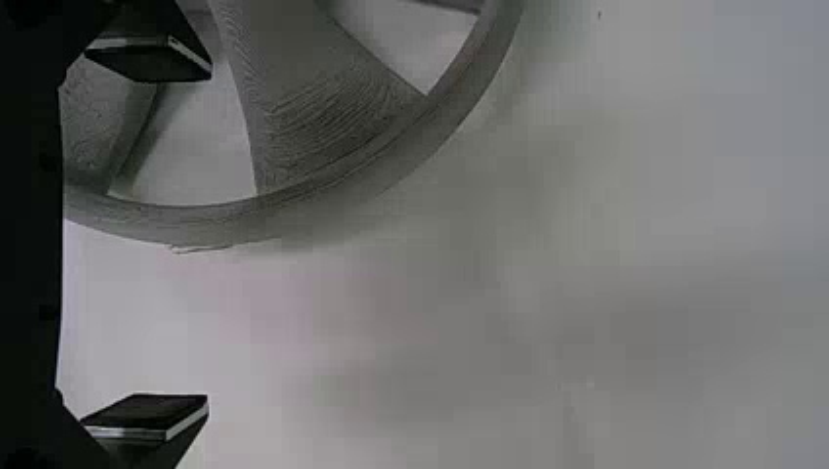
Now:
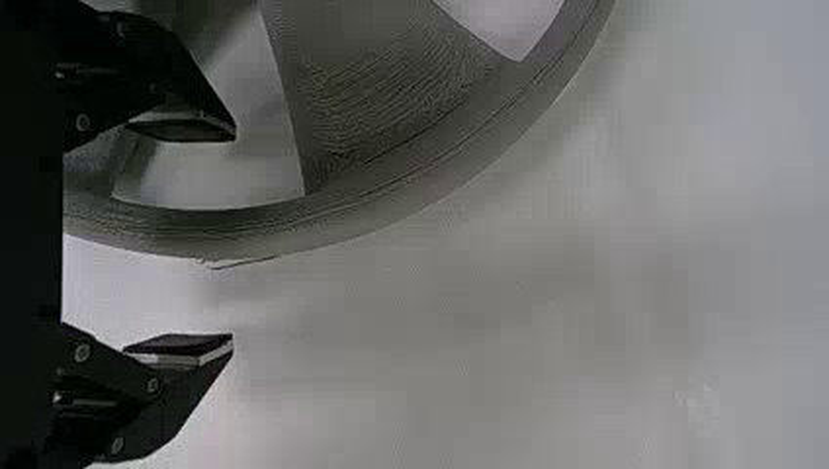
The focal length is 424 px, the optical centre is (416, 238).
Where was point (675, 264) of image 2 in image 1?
[562, 272]
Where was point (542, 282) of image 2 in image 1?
[448, 281]
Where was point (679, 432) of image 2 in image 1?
[559, 417]
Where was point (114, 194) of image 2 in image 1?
[109, 192]
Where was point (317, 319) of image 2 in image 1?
[261, 303]
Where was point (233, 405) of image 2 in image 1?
[189, 371]
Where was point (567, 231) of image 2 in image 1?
[471, 239]
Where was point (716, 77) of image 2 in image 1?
[606, 113]
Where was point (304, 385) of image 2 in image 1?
[246, 358]
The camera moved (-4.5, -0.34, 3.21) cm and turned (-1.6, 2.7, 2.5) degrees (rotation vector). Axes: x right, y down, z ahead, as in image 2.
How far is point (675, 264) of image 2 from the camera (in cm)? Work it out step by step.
Same point in image 1: (562, 272)
Lens distortion: small
Corrected for the turn = (562, 272) rotated by (1.6, -2.7, -2.5) degrees = (541, 254)
Disparity in x = 541 - 675 = -134 px
Pixels from centre = 541 - 416 = 125 px
Depth = (focal length * move right - pixels from centre * move ahead) / disparity = (424 * (-4.5) - 125 * 3.21) / (-134) = (-1908 - 401.25) / (-134) = -2309.25 / (-134) = 17.2 cm
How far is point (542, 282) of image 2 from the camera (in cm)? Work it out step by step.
Same point in image 1: (448, 281)
Lens distortion: small
Corrected for the turn = (448, 281) rotated by (1.6, -2.7, -2.5) degrees = (429, 268)
Disparity in x = 429 - 542 = -113 px
Pixels from centre = 429 - 416 = 13 px
Depth = (focal length * move right - pixels from centre * move ahead) / disparity = (424 * (-4.5) - 13 * 3.21) / (-113) = (-1908 - 41.73) / (-113) = -1949.73 / (-113) = 17.3 cm
